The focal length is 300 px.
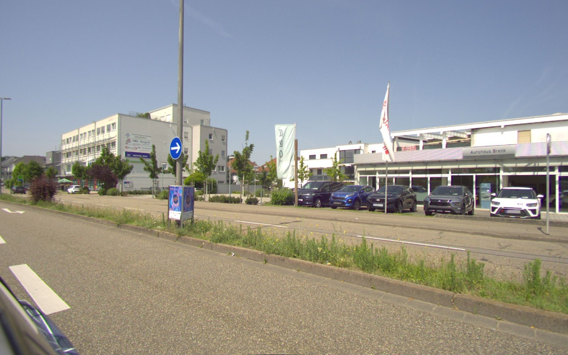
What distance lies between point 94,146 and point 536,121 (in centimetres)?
7029

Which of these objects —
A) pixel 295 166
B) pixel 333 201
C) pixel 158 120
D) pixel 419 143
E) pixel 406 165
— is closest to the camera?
pixel 333 201

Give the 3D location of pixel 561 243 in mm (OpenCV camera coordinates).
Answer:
(7998, 1848, 8382)

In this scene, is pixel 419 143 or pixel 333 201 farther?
pixel 419 143

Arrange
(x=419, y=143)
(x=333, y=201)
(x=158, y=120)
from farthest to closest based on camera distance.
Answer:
1. (x=158, y=120)
2. (x=419, y=143)
3. (x=333, y=201)

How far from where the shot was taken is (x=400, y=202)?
16.8 metres

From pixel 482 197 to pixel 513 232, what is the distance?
13015 mm

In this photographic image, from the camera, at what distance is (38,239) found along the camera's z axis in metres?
7.89

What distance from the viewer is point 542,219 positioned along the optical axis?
11.6 m

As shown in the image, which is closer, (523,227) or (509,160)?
(523,227)

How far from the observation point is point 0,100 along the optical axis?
30.3 m

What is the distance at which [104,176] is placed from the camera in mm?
40981

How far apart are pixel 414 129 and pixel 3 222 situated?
29.8 m

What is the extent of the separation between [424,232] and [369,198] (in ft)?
22.1

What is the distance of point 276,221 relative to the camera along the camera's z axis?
13.2 meters

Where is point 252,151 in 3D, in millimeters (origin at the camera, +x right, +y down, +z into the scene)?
(-2234, -2014, 24130)

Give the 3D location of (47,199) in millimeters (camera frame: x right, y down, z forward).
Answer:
(-14892, 1458, 18959)

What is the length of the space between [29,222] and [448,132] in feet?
100

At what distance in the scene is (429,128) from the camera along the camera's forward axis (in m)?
27.5

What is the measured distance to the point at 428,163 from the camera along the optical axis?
23122 millimetres

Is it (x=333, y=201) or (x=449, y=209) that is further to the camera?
(x=333, y=201)

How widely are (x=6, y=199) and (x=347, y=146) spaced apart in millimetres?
46573

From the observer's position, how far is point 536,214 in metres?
12.6
